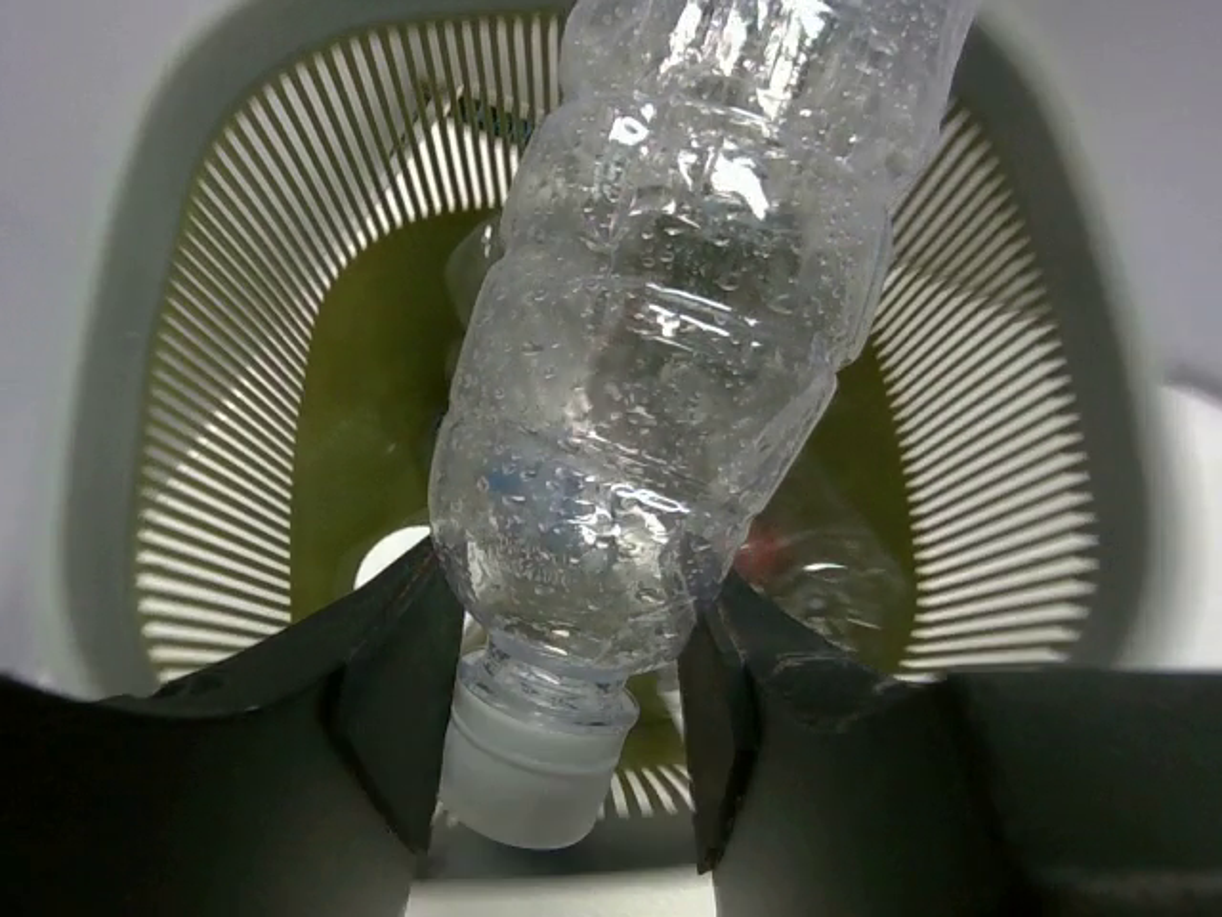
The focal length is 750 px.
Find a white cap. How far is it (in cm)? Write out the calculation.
Location: (527, 784)
Endpoints: (445, 752), (606, 794)
Size in the image = √((606 - 445)² + (794 - 752)²) = 166 px
Actual size ≈ 2.9 cm
Depth = focal length · actual size / size in the image = 750 · 2.9 / 166 = 13.1 cm
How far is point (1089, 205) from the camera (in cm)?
19.0
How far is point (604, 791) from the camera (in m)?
0.13
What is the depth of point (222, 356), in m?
0.22
